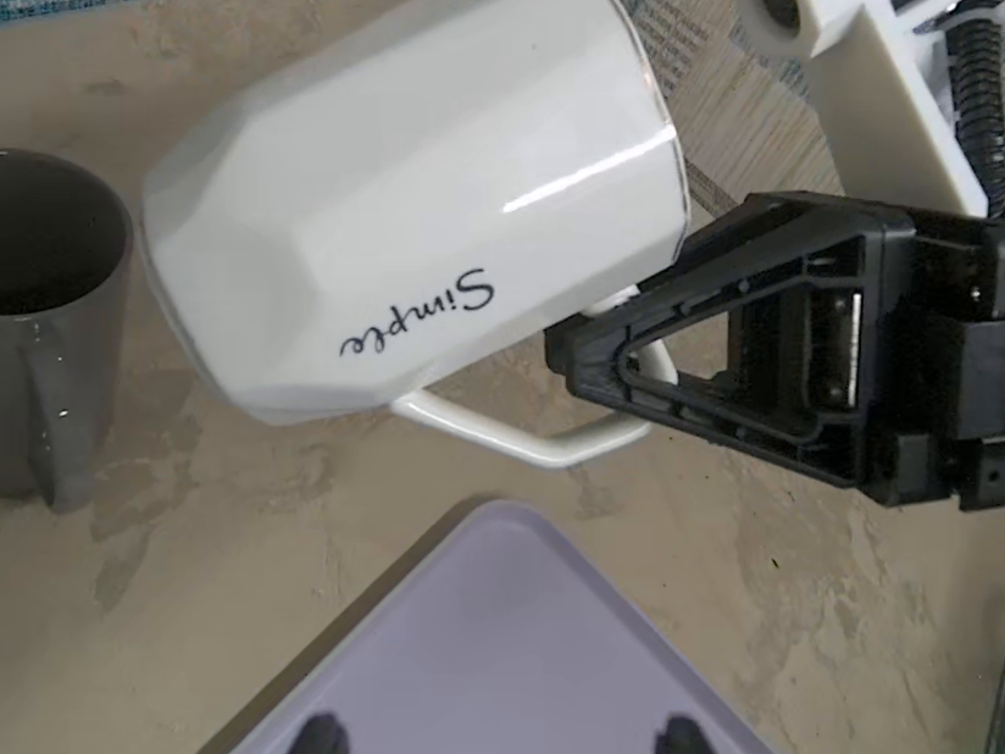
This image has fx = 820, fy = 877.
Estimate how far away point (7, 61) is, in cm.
50.2
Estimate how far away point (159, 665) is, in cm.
33.3
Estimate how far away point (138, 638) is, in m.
0.335
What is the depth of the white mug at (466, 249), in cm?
17.0
